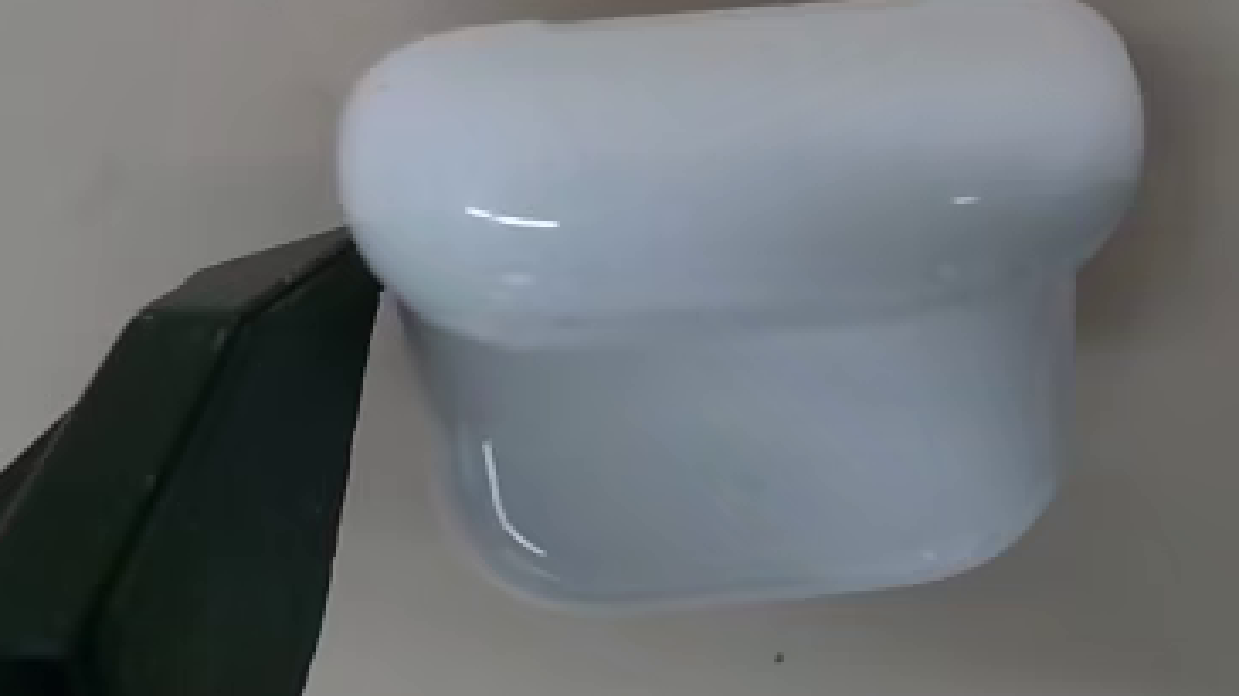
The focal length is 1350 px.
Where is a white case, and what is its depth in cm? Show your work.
Pixel: (738, 290)
Edge pixels: (405, 328), (1076, 280)
Size in the image = sqrt((1076 - 405)**2 + (328 - 280)**2) = 673 px
Physical size ~ 4.5 cm
Depth = focal length * physical size / size in the image = 1350 * 4.5 / 673 = 9.0 cm
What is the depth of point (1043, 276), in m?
0.09
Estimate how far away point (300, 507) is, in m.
0.08
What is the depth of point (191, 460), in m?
0.07
